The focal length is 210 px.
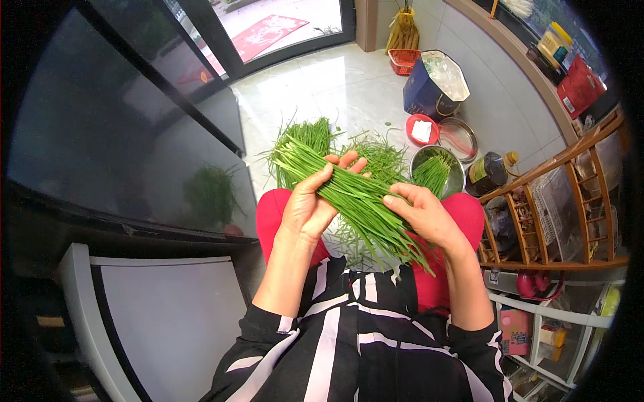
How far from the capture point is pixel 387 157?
0.92 m

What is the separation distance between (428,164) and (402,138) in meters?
0.20

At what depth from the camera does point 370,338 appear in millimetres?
245

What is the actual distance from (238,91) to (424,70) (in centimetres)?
110.8

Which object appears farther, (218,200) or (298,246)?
(218,200)

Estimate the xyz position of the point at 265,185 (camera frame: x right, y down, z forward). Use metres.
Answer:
(-0.263, -0.073, 0.956)

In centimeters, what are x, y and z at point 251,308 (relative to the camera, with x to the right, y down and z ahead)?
(-11.4, 17.7, 29.3)

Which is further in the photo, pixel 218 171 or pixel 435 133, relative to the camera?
pixel 218 171

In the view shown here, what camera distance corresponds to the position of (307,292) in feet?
1.36

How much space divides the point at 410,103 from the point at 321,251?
88.5 cm

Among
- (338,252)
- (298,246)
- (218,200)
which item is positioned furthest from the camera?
(218,200)

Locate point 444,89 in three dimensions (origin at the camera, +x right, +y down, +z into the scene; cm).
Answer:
(53.7, -48.2, 68.1)

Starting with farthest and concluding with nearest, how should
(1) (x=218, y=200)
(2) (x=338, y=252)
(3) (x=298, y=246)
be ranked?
1. (1) (x=218, y=200)
2. (2) (x=338, y=252)
3. (3) (x=298, y=246)

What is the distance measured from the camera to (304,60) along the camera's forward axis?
1.19 meters

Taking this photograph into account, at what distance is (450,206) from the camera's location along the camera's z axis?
1.307 feet

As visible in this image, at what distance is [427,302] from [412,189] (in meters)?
0.28

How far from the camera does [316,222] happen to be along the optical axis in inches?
11.66

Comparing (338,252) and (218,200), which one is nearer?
(338,252)

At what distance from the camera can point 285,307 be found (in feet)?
0.94

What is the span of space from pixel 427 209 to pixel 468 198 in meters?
0.24

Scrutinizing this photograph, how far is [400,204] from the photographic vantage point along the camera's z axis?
0.28 metres

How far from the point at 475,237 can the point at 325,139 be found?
0.76 m

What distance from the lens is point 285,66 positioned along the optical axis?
1187 millimetres
